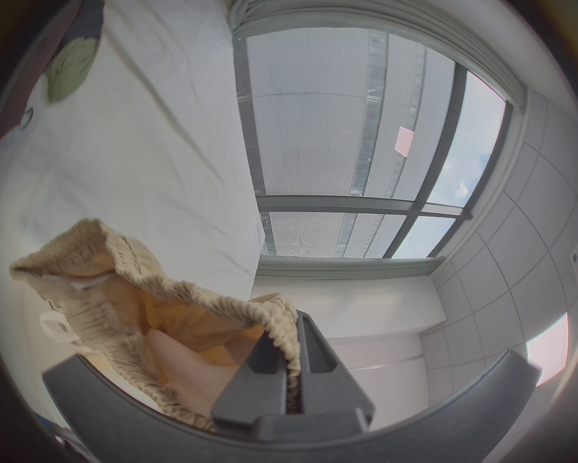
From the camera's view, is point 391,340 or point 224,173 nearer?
point 224,173

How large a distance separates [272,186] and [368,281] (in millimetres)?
1835

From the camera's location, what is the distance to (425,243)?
1.726m

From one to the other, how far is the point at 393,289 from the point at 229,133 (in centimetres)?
257.3

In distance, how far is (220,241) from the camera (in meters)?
0.723

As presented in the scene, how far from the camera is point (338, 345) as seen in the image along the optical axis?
6.702ft

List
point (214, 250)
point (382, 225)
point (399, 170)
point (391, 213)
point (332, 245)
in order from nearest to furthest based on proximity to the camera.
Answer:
1. point (214, 250)
2. point (399, 170)
3. point (391, 213)
4. point (382, 225)
5. point (332, 245)

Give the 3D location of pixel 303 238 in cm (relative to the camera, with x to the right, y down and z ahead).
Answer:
(16.7, 6.8, 169.1)

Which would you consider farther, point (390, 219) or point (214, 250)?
point (390, 219)

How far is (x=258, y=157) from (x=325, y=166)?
550 millimetres

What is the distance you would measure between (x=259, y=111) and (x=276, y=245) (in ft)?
4.360

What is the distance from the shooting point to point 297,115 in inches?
36.41

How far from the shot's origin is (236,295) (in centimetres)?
90.8

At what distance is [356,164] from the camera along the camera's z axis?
3.801 ft

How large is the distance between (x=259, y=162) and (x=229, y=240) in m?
0.737

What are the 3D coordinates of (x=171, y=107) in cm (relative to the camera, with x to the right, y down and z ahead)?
(-35.2, -37.7, 32.1)

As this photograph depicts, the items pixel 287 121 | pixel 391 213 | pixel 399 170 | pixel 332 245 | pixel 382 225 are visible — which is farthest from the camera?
pixel 332 245

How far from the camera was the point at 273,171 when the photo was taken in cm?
127.2

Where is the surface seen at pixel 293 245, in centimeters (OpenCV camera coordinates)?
(6.5, 15.5, 178.5)

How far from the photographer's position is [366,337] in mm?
1648

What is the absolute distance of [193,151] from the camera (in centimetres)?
47.3

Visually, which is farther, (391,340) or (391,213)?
(391,340)

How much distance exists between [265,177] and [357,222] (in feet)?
3.226
